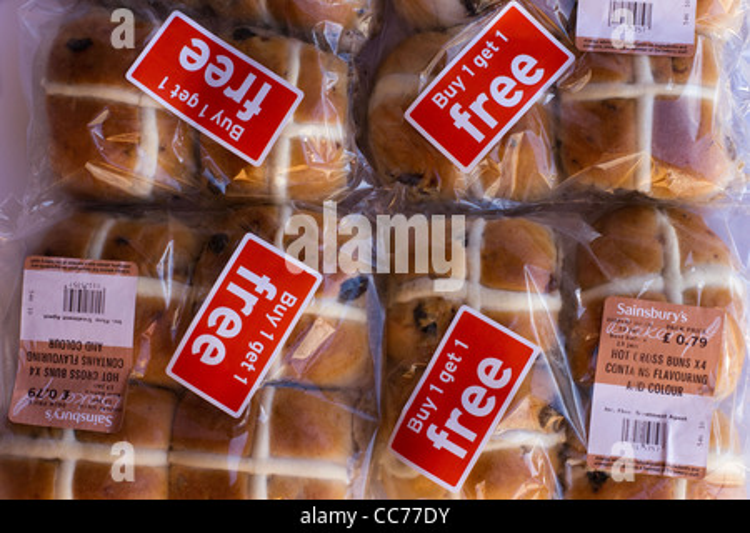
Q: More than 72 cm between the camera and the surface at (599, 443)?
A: no
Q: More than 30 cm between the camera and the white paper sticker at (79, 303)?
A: yes
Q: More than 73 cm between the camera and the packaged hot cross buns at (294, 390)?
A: no
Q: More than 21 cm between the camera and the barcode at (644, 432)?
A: yes
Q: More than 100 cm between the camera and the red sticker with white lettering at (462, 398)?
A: no
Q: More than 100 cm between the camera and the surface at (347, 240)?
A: no
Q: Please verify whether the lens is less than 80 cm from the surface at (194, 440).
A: yes
